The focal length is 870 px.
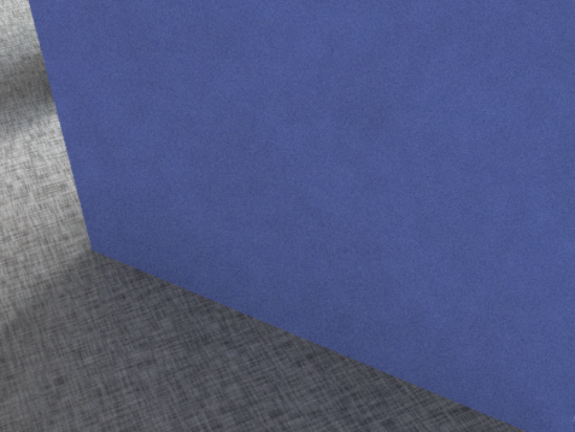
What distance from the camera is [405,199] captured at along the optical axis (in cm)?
40.4

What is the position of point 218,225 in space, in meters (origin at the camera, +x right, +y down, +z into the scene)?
(-0.039, 0.005, 0.492)

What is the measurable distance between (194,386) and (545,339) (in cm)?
19.2

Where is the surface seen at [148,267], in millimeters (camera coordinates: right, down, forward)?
(-88, 32, 556)

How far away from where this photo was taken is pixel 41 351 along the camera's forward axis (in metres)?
0.513

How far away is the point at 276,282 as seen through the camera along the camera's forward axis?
19.43 inches

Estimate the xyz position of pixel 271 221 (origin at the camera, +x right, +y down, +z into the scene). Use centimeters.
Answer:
(-0.8, 0.3, 46.5)

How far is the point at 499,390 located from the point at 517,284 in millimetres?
75

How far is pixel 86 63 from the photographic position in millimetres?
473

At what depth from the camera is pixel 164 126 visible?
0.467 meters

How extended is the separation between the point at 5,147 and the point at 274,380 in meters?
0.321

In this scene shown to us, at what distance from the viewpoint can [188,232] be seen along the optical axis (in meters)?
0.511

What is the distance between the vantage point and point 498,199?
37.5cm

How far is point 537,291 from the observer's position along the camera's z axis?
15.48 inches

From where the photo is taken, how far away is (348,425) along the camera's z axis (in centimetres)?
46.1
